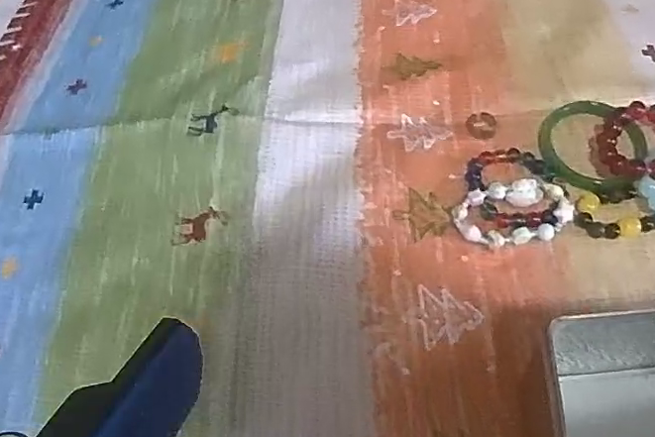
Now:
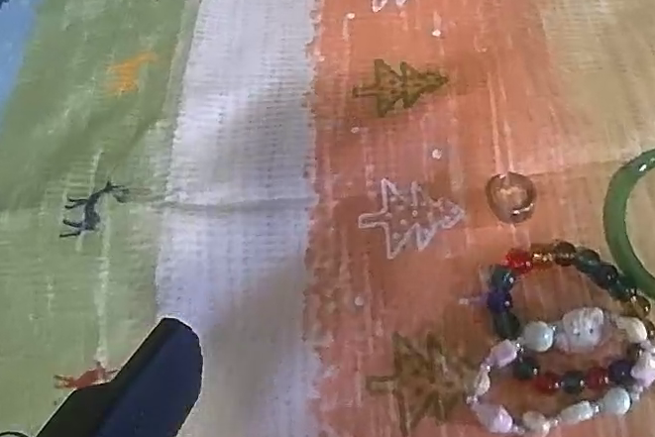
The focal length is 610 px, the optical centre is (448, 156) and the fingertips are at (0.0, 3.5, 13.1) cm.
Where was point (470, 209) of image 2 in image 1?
[456, 131]
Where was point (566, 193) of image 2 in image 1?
[515, 125]
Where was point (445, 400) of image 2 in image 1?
[439, 226]
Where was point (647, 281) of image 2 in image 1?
[564, 170]
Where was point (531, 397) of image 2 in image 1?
[493, 226]
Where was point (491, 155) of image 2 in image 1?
[470, 104]
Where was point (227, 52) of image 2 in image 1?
[300, 43]
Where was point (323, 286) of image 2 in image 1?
[365, 164]
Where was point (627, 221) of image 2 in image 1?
[552, 139]
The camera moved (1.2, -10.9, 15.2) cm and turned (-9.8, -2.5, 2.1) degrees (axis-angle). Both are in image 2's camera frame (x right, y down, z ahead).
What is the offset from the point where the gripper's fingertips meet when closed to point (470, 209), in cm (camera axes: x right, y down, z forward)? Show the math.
Match in image 1: (456, 131)
Lens distortion: small
Without the rotation = (456, 131) rotated by (9.8, 2.5, -2.1) degrees = (480, 24)
Disparity in y = 24 - 209 = -185 px
Pixels from centre = 24 - 156 = -132 px
Depth = (focal length * move down - pixels from centre * move ahead) / disparity = (610 * (-10.9) - (-132) * 15.2) / (-185) = (-6649 - (-2006.4)) / (-185) = -4642.6 / (-185) = 25.1 cm
Right of the camera = (x - centre x) * depth / focal length = (470 - 448) * 25.1 / 610 = 0.9 cm
Down from the camera = (y - centre y) * depth / focal length = (209 - 156) * 25.1 / 610 = 2.2 cm
Offset = (right, down, depth) - fingertips = (0.9, 2.2, 25.1) - (0.0, 3.5, 13.1) = (0.9, -1.3, 12.0) cm
Between the fingers? no
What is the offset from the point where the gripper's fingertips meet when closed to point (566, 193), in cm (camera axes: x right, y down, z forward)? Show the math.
Match in image 1: (515, 125)
Lens distortion: small
Without the rotation = (515, 125) rotated by (9.8, 2.5, -2.1) degrees = (541, 15)
Disparity in y = 15 - 193 = -178 px
Pixels from centre = 15 - 156 = -141 px
Depth = (focal length * move down - pixels from centre * move ahead) / disparity = (610 * (-10.9) - (-141) * 15.2) / (-178) = (-6649 - (-2143.2)) / (-178) = -4505.8 / (-178) = 25.3 cm
Right of the camera = (x - centre x) * depth / focal length = (566 - 448) * 25.3 / 610 = 4.9 cm
Down from the camera = (y - centre y) * depth / focal length = (193 - 156) * 25.3 / 610 = 1.5 cm
Offset = (right, down, depth) - fingertips = (4.9, 1.5, 25.3) - (0.0, 3.5, 13.1) = (4.9, -2.0, 12.2) cm
Between the fingers? no
